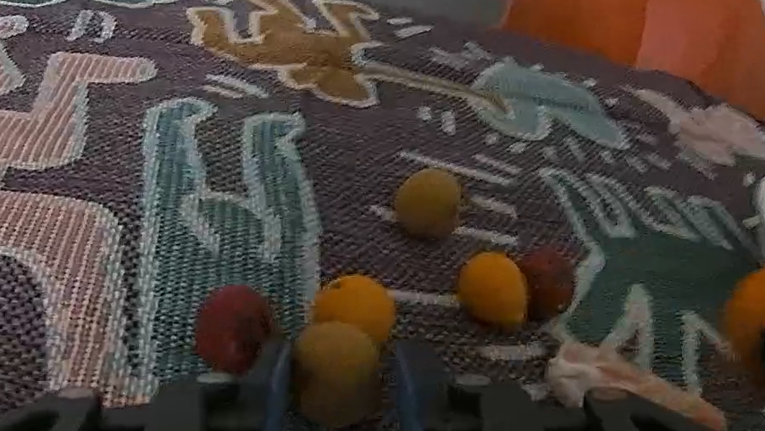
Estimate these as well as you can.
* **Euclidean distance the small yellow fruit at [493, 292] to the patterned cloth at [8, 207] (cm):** 16.9
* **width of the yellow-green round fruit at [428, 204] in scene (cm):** 2.5
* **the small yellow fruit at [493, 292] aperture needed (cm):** 2.4
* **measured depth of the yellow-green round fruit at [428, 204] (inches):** 9.3
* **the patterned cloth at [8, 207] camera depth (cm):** 19.6
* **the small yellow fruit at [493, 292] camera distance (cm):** 20.8
